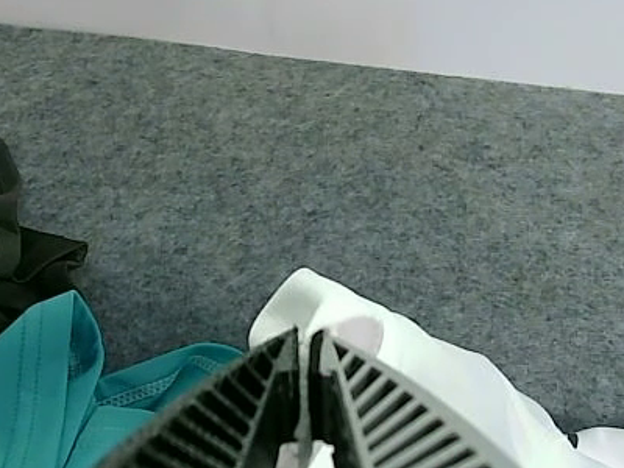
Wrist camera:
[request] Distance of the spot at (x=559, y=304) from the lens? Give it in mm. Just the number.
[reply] 336
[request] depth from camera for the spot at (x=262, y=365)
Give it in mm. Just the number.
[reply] 123
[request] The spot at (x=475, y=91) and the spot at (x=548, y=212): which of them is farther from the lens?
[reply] spot at (x=475, y=91)
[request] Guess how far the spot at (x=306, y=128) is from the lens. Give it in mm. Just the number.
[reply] 405
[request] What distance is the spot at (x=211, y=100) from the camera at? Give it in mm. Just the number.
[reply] 419
